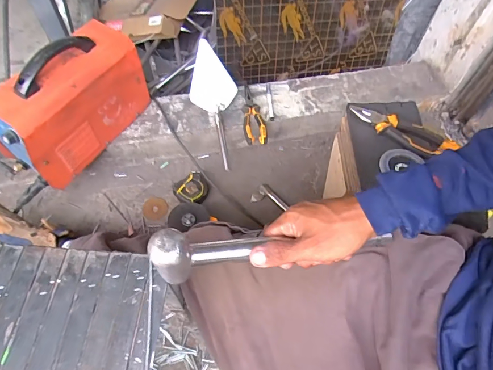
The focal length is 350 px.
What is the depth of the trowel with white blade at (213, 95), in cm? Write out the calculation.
Opposite edges: (201, 37), (227, 170)
Real size across the line of sight: about 35.0 cm
Size in pixels = sqrt((227 - 201)^2 + (170 - 37)^2) = 136 px
Depth = focal length * real size / size in pixels = 350 * 35.0 / 136 = 90.1 cm
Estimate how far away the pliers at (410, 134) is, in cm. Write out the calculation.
Opposite edges: (348, 106), (443, 151)
Real size across the line of sight: about 19.1 cm
Size in pixels = sqrt((443 - 348)^2 + (151 - 106)^2) = 105 px
Depth = focal length * real size / size in pixels = 350 * 19.1 / 105 = 63.7 cm
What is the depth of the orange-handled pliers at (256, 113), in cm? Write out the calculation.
Opposite edges: (247, 85), (249, 145)
Real size across the line of sight: about 15.9 cm
Size in pixels = sqrt((249 - 247)^2 + (145 - 85)^2) = 60 px
Depth = focal length * real size / size in pixels = 350 * 15.9 / 60 = 92.8 cm
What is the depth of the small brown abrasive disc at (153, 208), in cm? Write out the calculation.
Opposite edges: (142, 208), (168, 208)
Real size across the line of sight: about 6.8 cm
Size in pixels = 168 - 142 = 26 px
Depth = focal length * real size / size in pixels = 350 * 6.8 / 26 = 91.5 cm
